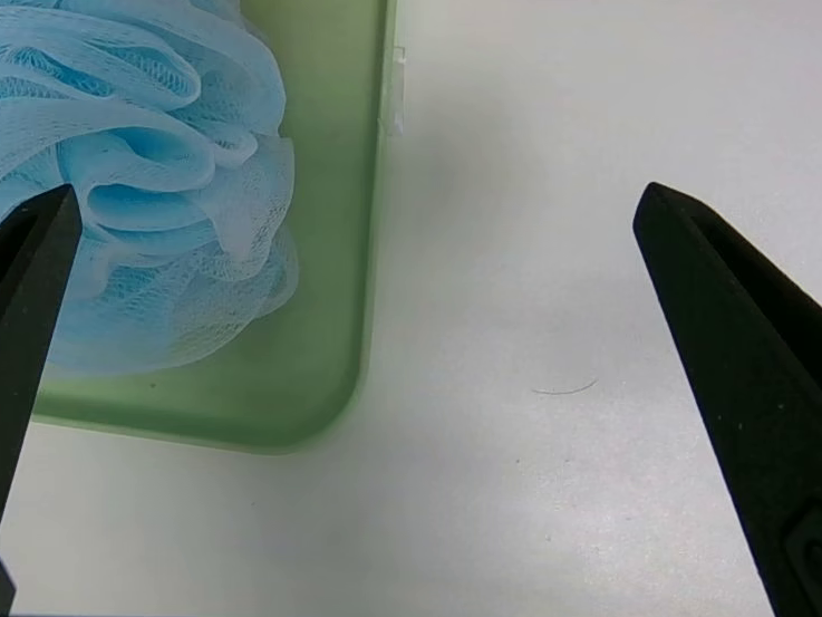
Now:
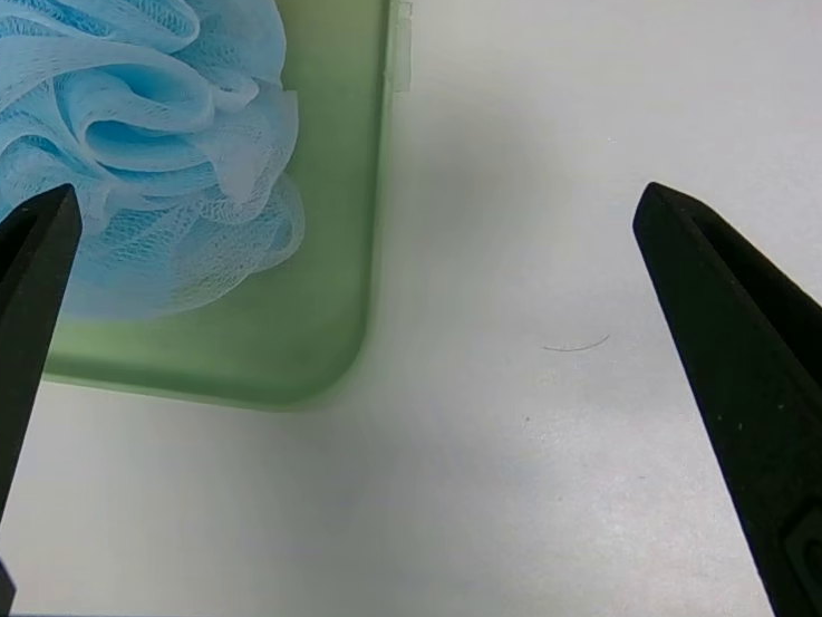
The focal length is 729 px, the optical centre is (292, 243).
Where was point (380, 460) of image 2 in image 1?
[373, 501]
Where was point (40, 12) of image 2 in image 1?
[41, 73]
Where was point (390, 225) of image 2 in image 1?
[383, 268]
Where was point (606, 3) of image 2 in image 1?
[596, 51]
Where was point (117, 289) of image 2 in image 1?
[115, 345]
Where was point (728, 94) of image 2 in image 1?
[715, 143]
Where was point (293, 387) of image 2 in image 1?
[286, 428]
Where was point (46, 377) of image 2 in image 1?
[43, 412]
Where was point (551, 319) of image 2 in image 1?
[542, 362]
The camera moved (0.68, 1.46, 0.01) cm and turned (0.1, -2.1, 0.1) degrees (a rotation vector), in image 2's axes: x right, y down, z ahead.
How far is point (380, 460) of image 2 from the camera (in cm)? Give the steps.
In image 1: (373, 501)
Lens distortion: small
Without the rotation = (373, 501) rotated by (-0.1, 2.1, -0.1) degrees = (401, 504)
Disparity in y = 504 − 460 = 44 px
Pixels from centre = 504 − 243 = 261 px
Depth = (focal length × move down − pixels from centre × move ahead) / disparity = (729 × 1.46 − 261 × 0.01) / 44 = (1064.34 − 2.61) / 44 = 1061.73 / 44 = 24.1 cm
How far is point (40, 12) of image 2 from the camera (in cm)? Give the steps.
In image 1: (41, 73)
Lens distortion: small
Without the rotation = (41, 73) rotated by (-0.1, 2.1, -0.1) degrees = (70, 77)
Disparity in y = 77 − 12 = 65 px
Pixels from centre = 77 − 243 = -166 px
Depth = (focal length × move down − pixels from centre × move ahead) / disparity = (729 × 1.46 − (-166) × 0.01) / 65 = (1064.34 − (-1.66)) / 65 = 1066 / 65 = 16.4 cm
